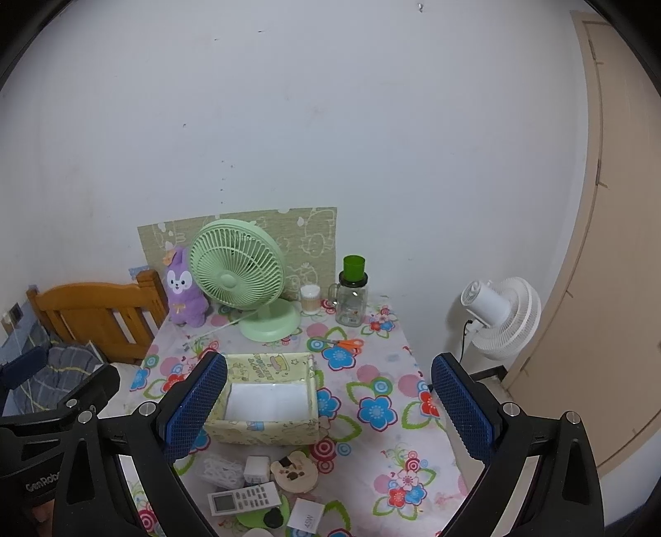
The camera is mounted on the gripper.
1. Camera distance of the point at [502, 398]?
The depth is 45.4 in.
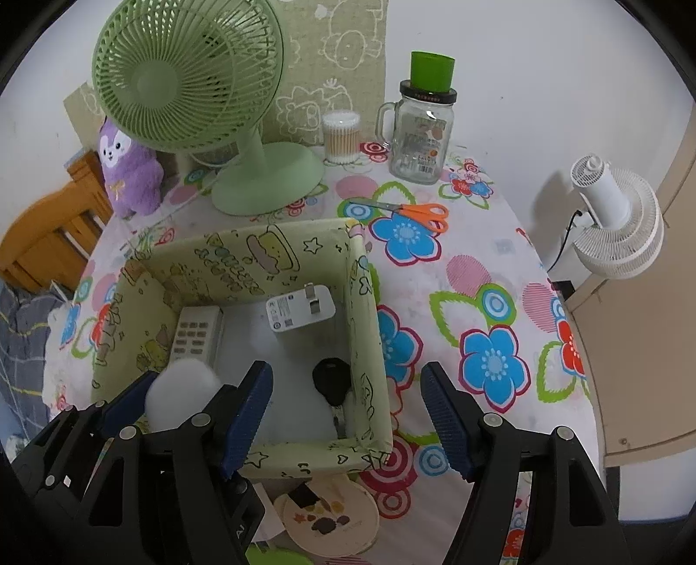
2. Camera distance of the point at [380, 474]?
The depth is 7.1 in.
